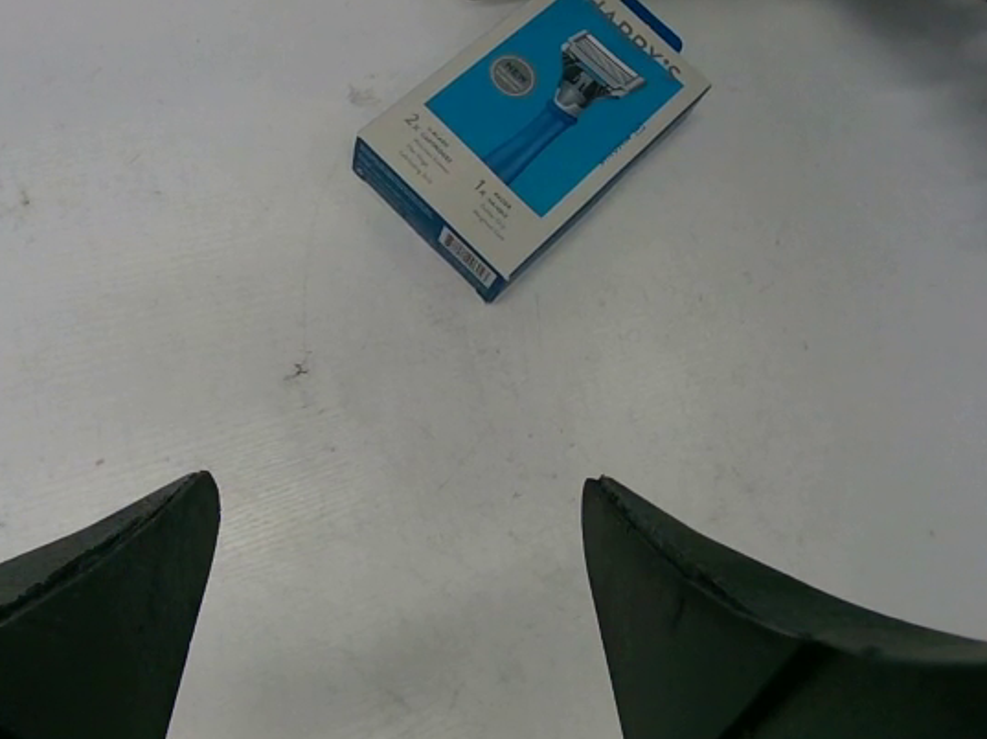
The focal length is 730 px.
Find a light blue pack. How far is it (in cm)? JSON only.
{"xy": [513, 138], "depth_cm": 39.4}
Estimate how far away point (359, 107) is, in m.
0.421
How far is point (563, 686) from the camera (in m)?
0.364
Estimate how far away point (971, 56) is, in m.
0.516
